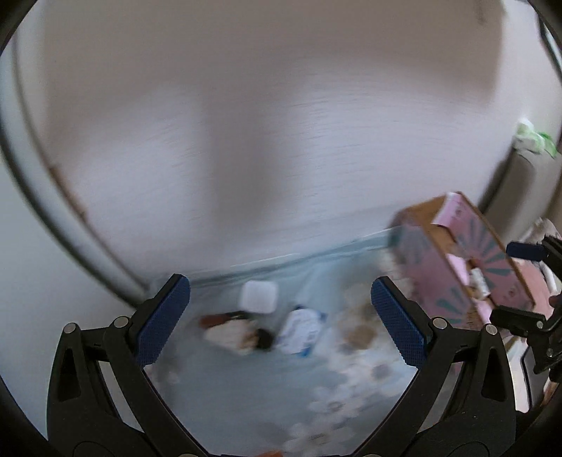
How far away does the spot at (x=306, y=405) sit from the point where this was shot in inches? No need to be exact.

9 inches

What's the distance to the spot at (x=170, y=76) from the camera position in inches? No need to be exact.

6 inches

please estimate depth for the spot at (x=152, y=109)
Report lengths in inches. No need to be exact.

6 inches

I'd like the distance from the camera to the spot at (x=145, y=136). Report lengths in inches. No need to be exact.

7 inches

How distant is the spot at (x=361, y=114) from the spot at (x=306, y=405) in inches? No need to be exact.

15 inches

